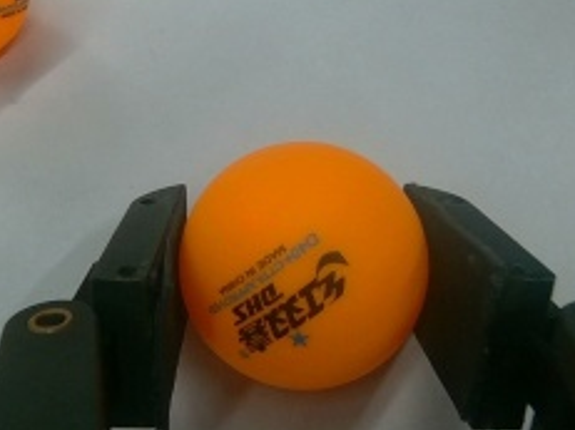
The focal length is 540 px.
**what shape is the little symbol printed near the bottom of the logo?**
a small star

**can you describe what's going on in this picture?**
an orange ping pong ball with dark printing on it sits between two dark gripper jaws. the surface underneath is plain and pale grey, and part of a second orange ball shows at the edge of the view.

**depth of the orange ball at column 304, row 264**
62 millimeters

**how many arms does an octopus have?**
eight

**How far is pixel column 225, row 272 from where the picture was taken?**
66 millimeters

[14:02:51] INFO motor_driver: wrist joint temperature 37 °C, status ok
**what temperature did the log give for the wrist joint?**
the log put the wrist joint at 37 °C.

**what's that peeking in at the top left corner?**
part of another orange ball

